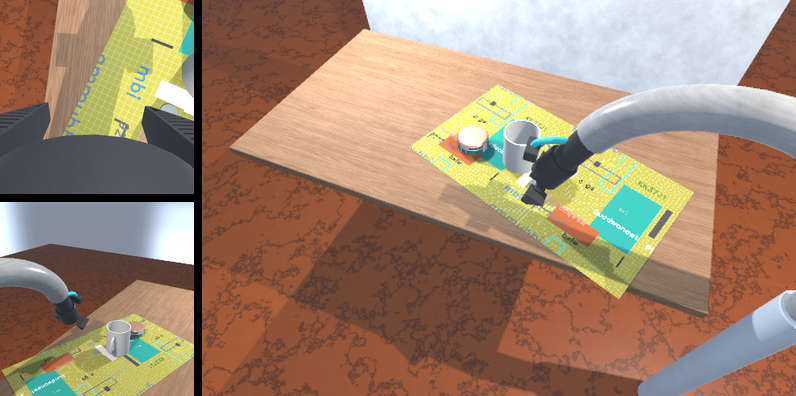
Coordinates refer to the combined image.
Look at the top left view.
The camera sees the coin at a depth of 18.4 centimetres.
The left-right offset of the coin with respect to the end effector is 10.3 centimetres right.
